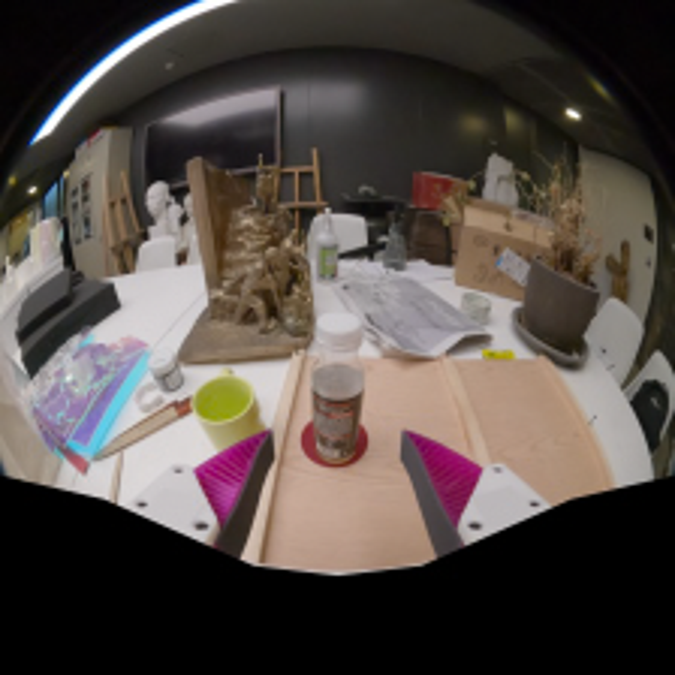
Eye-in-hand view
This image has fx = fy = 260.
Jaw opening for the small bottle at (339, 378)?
4.5 centimetres
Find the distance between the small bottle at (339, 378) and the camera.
23.4 centimetres
